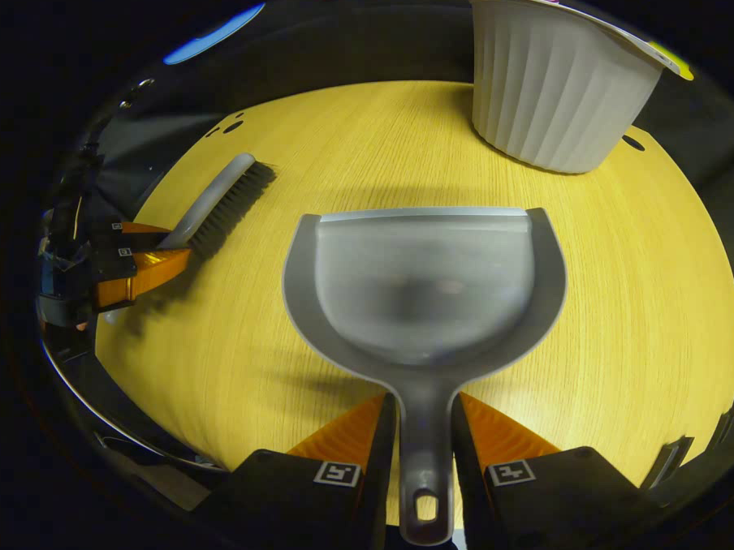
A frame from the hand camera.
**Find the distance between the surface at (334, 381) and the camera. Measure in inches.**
7.0 in

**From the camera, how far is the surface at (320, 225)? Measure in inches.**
8.0 in

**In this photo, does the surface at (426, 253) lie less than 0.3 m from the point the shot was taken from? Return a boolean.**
true

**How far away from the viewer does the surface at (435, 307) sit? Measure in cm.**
16.9 cm

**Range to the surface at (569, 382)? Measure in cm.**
13.3 cm

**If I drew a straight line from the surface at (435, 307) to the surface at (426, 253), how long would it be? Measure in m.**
0.045 m

